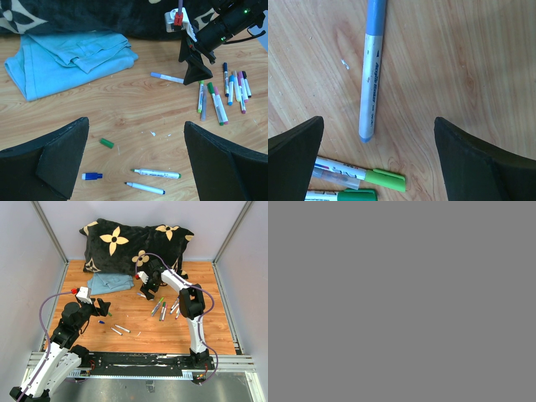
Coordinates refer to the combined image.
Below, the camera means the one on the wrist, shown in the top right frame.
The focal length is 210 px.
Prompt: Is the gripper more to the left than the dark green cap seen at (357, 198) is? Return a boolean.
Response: False

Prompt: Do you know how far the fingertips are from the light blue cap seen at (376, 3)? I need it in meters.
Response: ~0.082 m

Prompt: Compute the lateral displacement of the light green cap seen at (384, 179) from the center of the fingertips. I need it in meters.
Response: 0.005 m right

